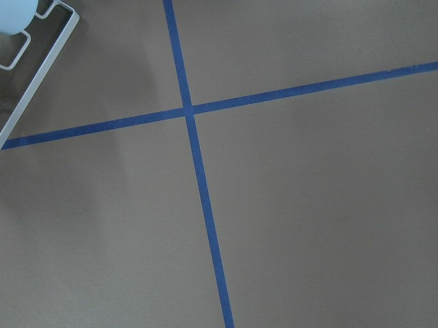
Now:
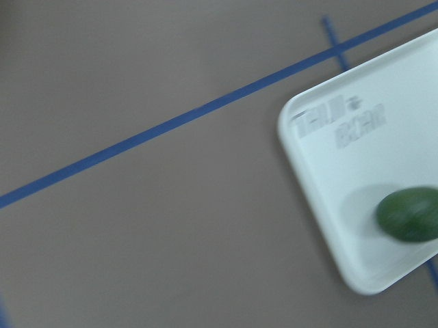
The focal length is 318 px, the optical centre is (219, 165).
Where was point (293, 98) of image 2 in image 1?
out of view
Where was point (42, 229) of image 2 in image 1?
[290, 123]
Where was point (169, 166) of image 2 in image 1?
[396, 103]
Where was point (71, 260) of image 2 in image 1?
[304, 154]
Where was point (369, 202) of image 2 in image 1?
out of view
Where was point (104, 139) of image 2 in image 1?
[354, 67]
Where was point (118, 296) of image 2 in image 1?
[330, 192]
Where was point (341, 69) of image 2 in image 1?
out of view
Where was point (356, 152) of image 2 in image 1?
out of view
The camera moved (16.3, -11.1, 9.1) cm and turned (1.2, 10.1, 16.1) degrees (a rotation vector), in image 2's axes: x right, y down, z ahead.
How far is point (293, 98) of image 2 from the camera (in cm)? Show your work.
In image 1: out of view, so can't triangulate
Depth ≈ 33.0 cm
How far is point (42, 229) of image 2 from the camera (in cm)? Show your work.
In image 1: (290, 123)
Lens distortion: small
With the camera's turn undone = (290, 123) rotated by (-1.2, -10.1, -16.1) degrees = (220, 121)
Disparity in x = 220 − 42 = 178 px
Pixels from centre = 220 − 219 = 1 px
Depth = (focal length × move right − pixels from centre × move ahead) / disparity = (318 × 16.3 − 1 × 9.1) / 178 = (5183.4 − 9.1) / 178 = 5174.3 / 178 = 29.1 cm
